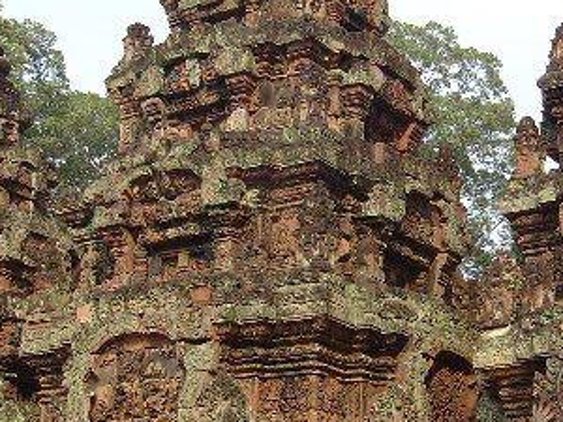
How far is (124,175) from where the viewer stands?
1535cm

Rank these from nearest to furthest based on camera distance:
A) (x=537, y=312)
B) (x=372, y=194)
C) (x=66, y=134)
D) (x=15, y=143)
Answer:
(x=537, y=312), (x=372, y=194), (x=15, y=143), (x=66, y=134)

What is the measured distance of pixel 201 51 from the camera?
1551cm

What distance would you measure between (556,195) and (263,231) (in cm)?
303

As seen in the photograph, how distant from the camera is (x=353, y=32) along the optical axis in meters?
16.0

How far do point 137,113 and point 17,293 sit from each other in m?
3.44

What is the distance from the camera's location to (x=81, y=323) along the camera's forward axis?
48.0 feet

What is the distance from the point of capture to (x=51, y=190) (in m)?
19.8

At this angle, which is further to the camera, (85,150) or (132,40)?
(85,150)

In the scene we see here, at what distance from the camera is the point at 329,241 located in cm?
1375

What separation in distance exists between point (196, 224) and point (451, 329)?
2.86 meters

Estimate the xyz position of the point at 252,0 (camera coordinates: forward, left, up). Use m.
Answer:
(15.71, 0.32, 2.29)

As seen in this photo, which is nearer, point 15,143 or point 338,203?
point 338,203

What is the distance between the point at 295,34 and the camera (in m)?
15.1

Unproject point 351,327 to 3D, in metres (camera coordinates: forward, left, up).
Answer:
(13.50, -0.67, -1.10)

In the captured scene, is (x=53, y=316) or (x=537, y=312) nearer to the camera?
(x=537, y=312)

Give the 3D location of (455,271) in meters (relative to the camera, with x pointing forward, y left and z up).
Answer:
(16.14, -1.97, -0.68)

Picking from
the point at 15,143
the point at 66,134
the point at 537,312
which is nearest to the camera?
the point at 537,312

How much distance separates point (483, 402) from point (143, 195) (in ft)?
14.0

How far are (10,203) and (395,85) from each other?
5943 mm

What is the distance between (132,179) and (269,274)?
7.85 ft

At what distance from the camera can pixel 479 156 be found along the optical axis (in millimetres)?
30397

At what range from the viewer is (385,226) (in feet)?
48.4
